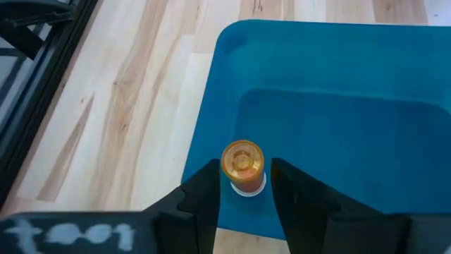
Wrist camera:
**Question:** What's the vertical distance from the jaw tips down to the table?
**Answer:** 64 mm

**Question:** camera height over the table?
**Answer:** 174 mm

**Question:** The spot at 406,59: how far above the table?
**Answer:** 37 mm

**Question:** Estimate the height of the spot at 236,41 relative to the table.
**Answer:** 53 mm

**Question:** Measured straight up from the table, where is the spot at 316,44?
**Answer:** 45 mm

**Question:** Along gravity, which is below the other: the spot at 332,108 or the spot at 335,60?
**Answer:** the spot at 332,108

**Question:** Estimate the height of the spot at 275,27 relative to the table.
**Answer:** 58 mm

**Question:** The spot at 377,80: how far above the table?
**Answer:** 16 mm

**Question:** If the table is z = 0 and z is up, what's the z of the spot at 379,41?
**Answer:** 51 mm

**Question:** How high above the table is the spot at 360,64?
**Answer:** 30 mm

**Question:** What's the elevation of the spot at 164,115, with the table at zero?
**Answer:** 0 mm

